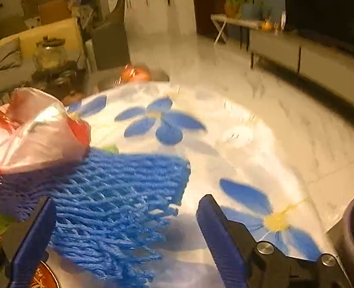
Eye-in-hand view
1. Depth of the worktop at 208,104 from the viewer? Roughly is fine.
Approx. 0.3 meters.
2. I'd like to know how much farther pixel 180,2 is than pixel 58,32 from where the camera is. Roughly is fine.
Approx. 2.2 meters.
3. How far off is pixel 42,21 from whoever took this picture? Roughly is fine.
Approx. 2.3 meters.
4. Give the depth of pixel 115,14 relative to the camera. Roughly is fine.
Approx. 3.2 meters.
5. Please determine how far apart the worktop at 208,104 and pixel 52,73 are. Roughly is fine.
Approx. 0.7 meters.
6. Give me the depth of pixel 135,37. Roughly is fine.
Approx. 4.1 meters.
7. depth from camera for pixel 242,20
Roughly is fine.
Approx. 2.2 meters.
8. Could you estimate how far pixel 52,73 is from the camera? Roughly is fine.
Approx. 0.8 meters.
